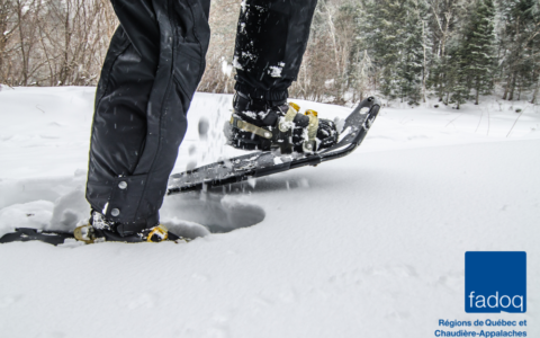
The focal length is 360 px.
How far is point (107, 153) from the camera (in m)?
0.63
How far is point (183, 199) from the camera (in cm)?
96.3
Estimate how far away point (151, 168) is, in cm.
64.9
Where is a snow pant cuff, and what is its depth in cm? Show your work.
Pixel: (262, 92)
Edge pixels: (234, 88), (287, 97)
Span in the image = √((287 - 234)² + (97 - 88)²) = 54 px
Actual span ≈ 15.9 cm
Depth = focal length × actual span / span in the image = 360 × 15.9 / 54 = 106.0 cm
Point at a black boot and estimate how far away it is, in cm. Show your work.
Pixel: (277, 126)
Edge pixels: (231, 119), (336, 136)
Span in the image = √((336 - 231)² + (136 - 119)²) = 106 px
Actual span ≈ 31.3 cm
Depth = focal length × actual span / span in the image = 360 × 31.3 / 106 = 106.3 cm
